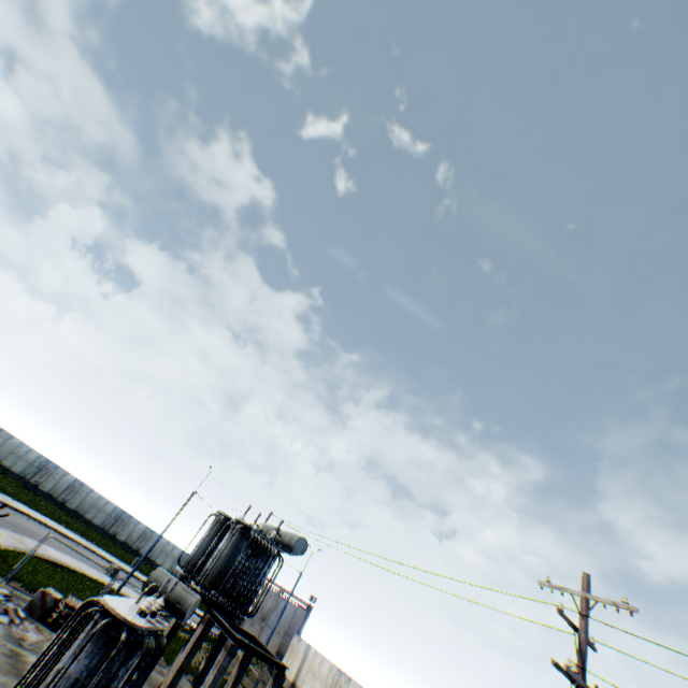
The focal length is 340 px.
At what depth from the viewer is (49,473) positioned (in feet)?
137

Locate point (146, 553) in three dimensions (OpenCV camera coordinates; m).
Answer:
(-14.91, 15.80, 26.00)

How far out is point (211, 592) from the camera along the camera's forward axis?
13.7 meters

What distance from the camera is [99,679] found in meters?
8.20

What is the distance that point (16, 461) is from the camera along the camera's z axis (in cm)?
4034

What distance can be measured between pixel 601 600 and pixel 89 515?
53742mm

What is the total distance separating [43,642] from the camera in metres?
12.5

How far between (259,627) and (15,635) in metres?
32.3

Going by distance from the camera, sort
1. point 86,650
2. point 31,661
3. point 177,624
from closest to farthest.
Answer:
point 86,650
point 31,661
point 177,624

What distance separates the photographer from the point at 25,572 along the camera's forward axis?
16.6 metres

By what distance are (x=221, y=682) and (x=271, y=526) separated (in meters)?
11.0

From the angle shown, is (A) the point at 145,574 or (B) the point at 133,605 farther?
(A) the point at 145,574

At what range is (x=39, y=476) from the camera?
41.2m

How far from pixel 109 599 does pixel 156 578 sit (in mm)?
2528

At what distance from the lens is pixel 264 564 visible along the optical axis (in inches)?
580

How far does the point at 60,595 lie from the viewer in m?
14.5

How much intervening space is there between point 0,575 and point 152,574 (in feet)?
34.5

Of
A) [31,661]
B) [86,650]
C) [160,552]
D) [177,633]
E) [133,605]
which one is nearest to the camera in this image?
[86,650]

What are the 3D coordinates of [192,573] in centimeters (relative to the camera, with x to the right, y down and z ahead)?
(-636, 967, 1449)

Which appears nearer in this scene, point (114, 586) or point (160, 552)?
point (114, 586)

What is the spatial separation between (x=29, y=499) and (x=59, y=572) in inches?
906

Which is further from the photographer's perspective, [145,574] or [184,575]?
[145,574]

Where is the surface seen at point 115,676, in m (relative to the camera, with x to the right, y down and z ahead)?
(-5.89, 8.58, 8.88)
